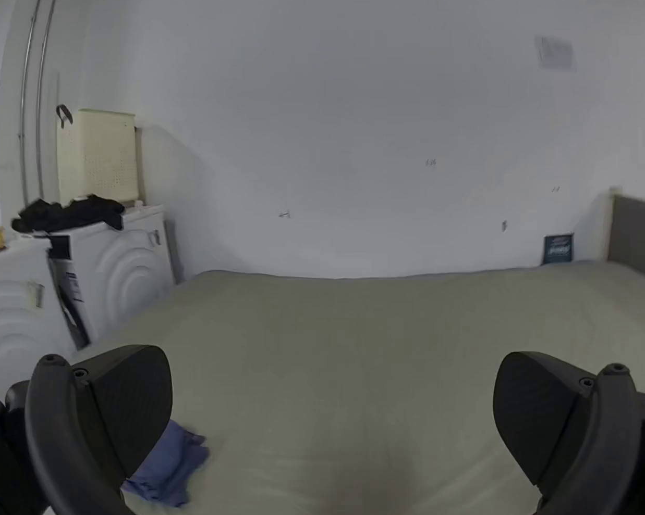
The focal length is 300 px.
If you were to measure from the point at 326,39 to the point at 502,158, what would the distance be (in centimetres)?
92.7

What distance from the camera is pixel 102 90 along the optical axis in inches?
50.66

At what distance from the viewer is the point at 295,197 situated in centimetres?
127.0

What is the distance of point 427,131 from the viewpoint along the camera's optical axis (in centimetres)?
108.1

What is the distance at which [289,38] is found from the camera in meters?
1.052

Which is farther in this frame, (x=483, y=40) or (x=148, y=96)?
(x=148, y=96)

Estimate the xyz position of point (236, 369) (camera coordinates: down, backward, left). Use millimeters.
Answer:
(283, -691, 211)

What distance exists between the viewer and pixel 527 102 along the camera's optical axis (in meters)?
0.945

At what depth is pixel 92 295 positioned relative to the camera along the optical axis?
0.873 m

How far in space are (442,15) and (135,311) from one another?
6.020 ft

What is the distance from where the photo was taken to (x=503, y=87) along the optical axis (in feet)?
3.114

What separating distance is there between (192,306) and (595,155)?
1878 millimetres

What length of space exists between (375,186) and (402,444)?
97.7 centimetres

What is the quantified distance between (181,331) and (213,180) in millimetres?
764

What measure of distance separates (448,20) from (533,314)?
1.210m

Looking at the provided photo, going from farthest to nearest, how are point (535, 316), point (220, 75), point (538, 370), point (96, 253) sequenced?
point (220, 75), point (96, 253), point (535, 316), point (538, 370)

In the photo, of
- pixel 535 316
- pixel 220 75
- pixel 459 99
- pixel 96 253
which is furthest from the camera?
pixel 220 75

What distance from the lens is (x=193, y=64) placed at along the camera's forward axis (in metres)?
1.159

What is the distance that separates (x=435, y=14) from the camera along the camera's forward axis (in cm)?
90.2

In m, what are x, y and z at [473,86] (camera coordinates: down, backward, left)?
(-0.699, -0.978, -0.633)

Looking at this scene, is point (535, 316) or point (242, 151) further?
point (242, 151)

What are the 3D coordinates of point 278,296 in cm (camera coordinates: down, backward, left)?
(14.8, -109.7, 16.3)

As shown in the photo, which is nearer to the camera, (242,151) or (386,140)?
(386,140)
